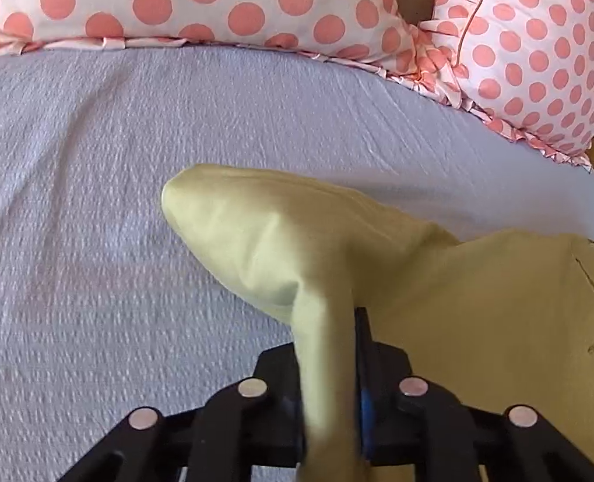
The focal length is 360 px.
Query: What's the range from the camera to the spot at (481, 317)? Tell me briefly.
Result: Around 0.164 m.
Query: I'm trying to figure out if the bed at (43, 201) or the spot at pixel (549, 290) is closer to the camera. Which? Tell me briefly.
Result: It's the bed at (43, 201).
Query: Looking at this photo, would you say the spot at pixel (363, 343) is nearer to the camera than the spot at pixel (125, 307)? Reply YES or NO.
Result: YES
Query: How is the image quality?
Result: The image is fairly well lit but slightly soft in detail.
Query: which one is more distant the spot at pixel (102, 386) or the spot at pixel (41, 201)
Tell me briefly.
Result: It's the spot at pixel (41, 201).
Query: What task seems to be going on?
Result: Handling or folding a garment
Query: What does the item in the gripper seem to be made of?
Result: It seems to be made of soft fabric.
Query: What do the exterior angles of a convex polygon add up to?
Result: They add up to 360 degrees, taking one at each vertex.
